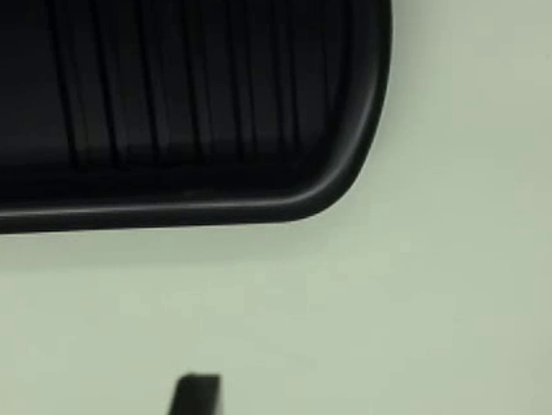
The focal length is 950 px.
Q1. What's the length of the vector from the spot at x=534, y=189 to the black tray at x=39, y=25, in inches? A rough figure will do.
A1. 8

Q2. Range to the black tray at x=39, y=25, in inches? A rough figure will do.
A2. 15

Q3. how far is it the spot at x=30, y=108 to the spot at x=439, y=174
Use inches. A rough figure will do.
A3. 7

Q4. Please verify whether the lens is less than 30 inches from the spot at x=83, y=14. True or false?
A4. True

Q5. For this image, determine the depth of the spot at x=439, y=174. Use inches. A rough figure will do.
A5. 16

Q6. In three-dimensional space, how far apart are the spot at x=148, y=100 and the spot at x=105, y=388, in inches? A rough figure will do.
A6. 5

